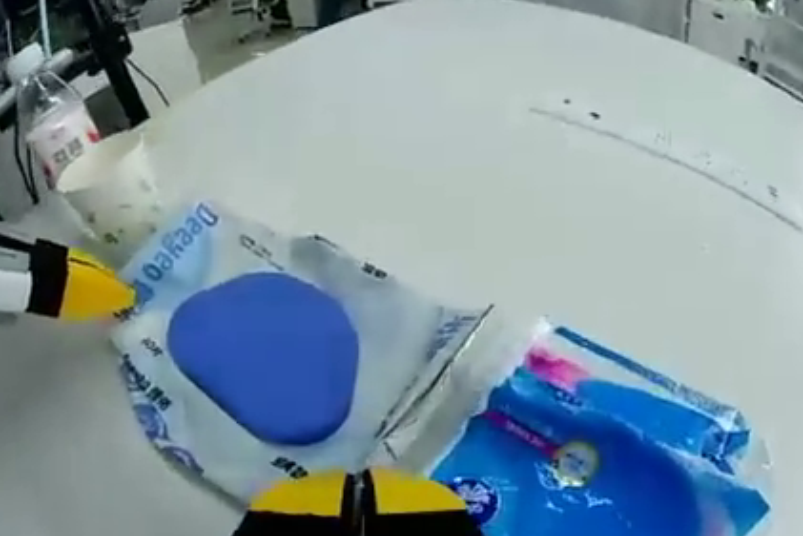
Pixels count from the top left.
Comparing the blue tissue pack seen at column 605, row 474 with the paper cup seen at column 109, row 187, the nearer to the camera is the blue tissue pack.
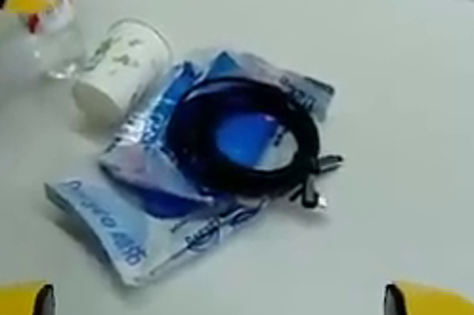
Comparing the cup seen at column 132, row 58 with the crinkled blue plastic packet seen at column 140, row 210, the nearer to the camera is the crinkled blue plastic packet.
